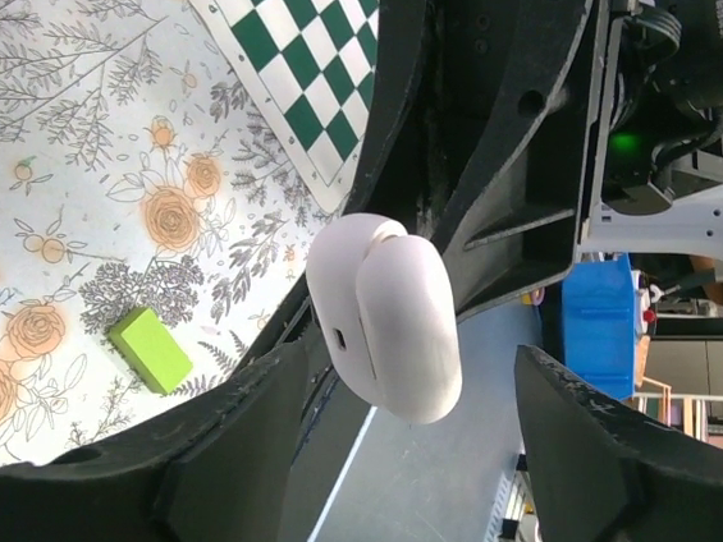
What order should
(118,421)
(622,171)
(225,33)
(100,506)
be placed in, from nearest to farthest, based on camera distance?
(100,506) → (622,171) → (118,421) → (225,33)

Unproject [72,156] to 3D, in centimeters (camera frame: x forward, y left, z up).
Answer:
(32.1, 15.9, 6.3)

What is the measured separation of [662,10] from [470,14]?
8.7 centimetres

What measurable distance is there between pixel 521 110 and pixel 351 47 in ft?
1.40

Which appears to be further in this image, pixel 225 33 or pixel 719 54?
pixel 225 33

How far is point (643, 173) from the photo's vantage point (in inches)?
10.70

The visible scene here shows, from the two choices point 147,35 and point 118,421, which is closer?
point 118,421

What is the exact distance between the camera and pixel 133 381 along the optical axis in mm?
340

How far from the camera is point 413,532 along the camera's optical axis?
579mm

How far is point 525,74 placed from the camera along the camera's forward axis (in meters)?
0.16

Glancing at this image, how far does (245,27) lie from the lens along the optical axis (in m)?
0.43

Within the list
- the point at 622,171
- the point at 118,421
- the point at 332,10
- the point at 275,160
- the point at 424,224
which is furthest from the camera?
the point at 332,10

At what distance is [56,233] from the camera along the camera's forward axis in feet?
1.02

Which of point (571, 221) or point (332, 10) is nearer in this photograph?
point (571, 221)

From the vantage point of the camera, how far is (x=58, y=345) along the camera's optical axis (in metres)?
0.31

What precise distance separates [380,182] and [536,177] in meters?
0.05

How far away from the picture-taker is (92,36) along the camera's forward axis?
0.34 m

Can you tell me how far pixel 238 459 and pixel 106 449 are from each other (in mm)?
19

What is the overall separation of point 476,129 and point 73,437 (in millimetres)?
268

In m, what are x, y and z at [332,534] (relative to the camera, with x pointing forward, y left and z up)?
(0.473, 0.025, -0.228)

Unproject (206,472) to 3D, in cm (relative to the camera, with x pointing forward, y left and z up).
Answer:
(7.5, 2.1, -2.7)

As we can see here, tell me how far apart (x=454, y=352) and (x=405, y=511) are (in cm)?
49.0

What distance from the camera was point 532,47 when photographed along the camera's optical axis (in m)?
0.16
